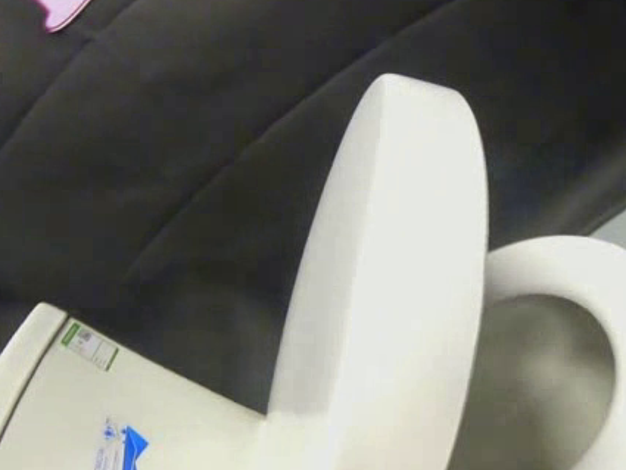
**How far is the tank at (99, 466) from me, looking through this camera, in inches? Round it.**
14 inches

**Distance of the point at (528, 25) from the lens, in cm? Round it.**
71 centimetres

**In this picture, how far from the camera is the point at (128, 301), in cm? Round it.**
94 centimetres

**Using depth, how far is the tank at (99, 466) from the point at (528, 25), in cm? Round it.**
92 centimetres

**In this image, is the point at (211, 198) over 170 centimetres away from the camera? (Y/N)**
N

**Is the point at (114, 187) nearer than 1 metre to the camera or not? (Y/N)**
Y

